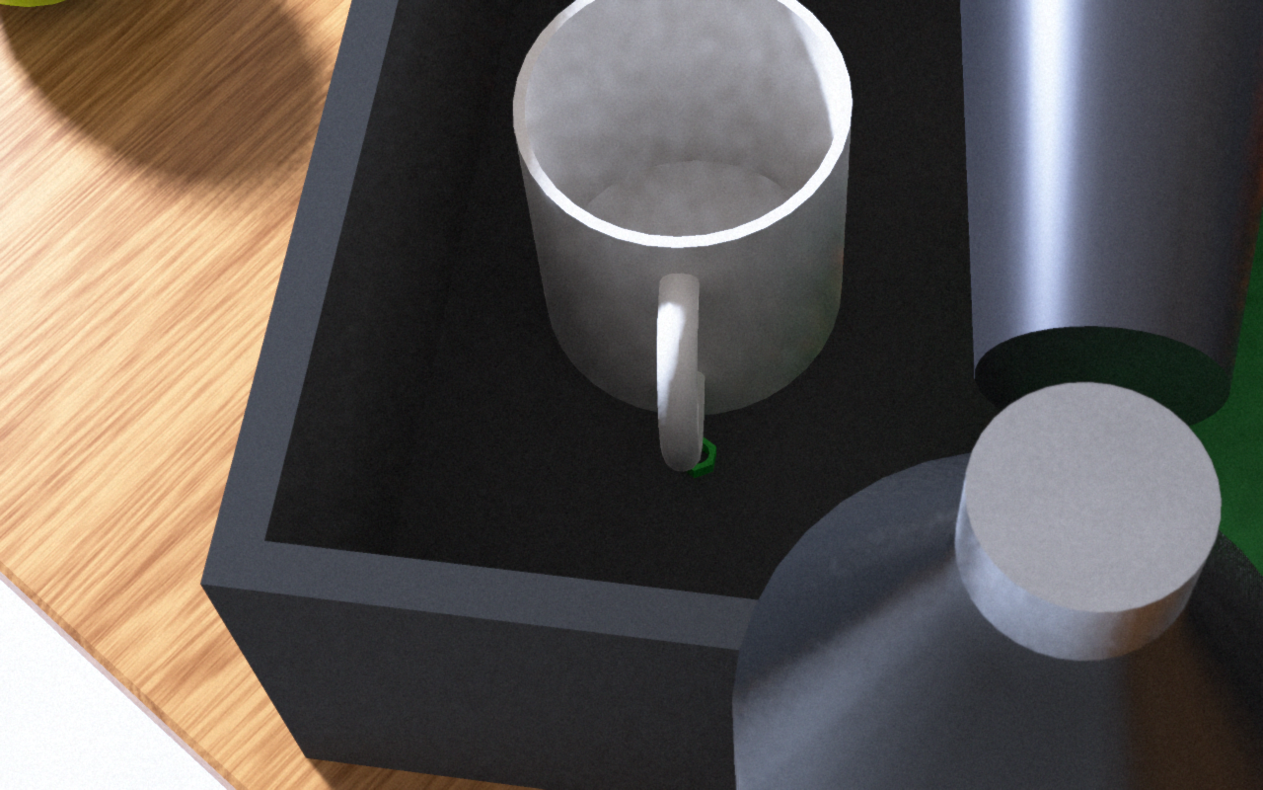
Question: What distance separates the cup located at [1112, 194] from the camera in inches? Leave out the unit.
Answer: 19.7

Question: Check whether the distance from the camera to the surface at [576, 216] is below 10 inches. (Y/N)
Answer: N

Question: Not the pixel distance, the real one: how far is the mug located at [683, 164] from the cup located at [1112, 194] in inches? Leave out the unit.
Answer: 6.9

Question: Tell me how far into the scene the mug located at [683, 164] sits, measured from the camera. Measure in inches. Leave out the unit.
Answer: 25.4

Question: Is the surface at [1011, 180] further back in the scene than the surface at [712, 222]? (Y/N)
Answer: N

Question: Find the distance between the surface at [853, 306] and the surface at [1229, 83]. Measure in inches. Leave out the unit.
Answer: 5.6

